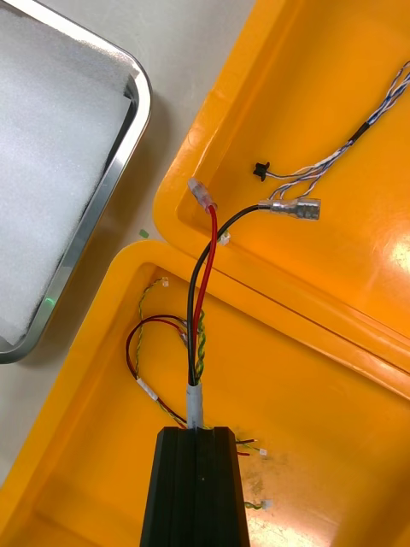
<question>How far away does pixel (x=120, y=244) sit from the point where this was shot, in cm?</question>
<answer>That's 28.2 cm.</answer>
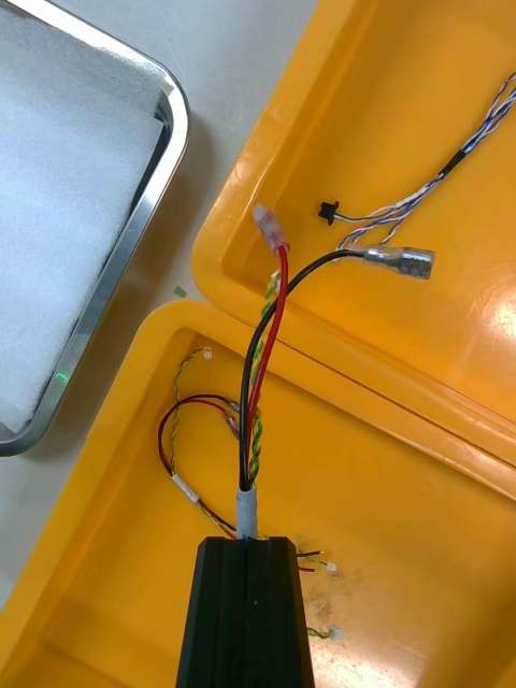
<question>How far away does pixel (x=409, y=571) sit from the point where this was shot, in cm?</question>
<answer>That's 28.9 cm.</answer>
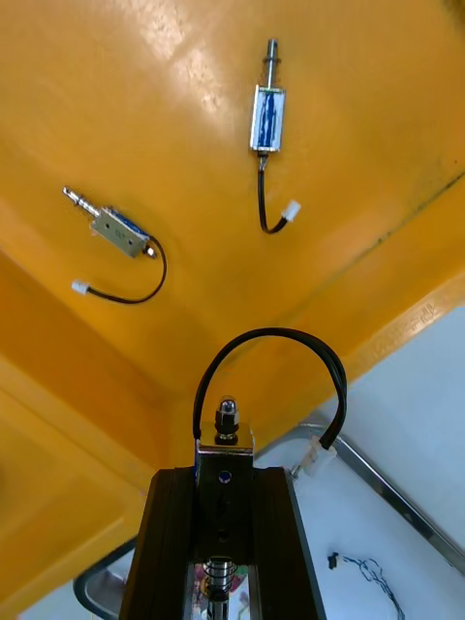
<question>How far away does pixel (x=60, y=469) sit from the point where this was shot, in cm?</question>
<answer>That's 28.8 cm.</answer>
